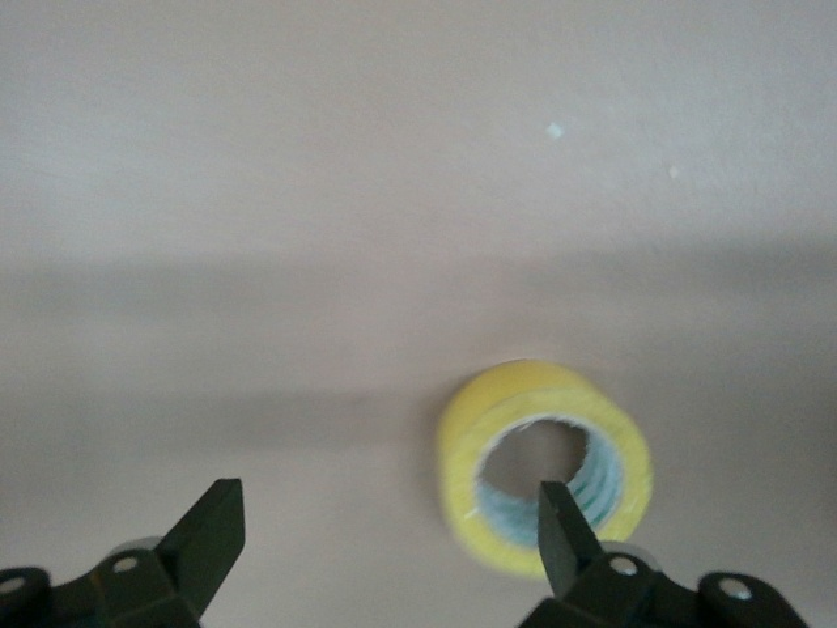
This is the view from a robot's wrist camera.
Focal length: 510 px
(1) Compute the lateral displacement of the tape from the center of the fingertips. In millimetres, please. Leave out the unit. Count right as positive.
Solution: 55
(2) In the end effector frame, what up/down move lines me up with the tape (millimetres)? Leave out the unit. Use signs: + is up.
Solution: 17
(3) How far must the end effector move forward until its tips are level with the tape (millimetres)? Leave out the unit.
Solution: 90
